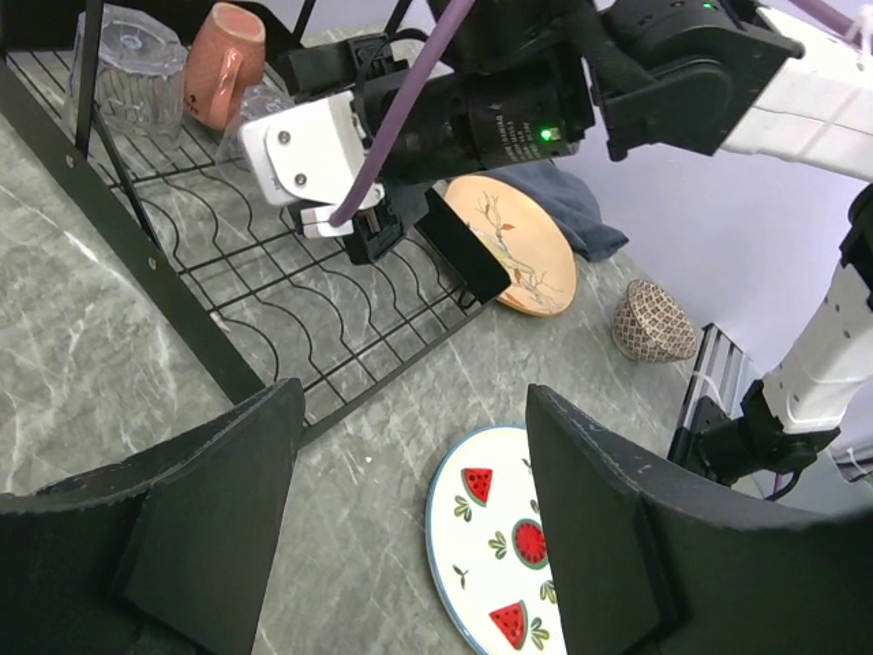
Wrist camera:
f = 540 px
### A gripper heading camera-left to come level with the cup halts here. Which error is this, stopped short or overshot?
stopped short

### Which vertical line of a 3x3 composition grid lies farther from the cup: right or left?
right

